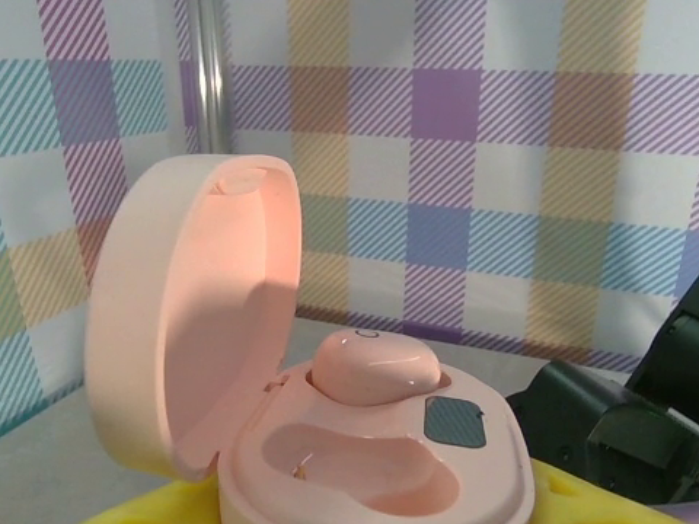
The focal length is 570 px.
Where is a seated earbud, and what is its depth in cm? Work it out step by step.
Location: (363, 368)
Opposite edges: (312, 367), (439, 367)
Apparent size = 439 - 312 = 127 px
Actual size ≈ 2.0 cm
Distance = focal length * actual size / apparent size = 570 * 2.0 / 127 = 9.0 cm
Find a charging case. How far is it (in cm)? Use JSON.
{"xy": [373, 518], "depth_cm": 5.7}
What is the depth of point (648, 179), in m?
0.683
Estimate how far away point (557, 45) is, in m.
0.668
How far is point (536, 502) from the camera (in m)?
0.070
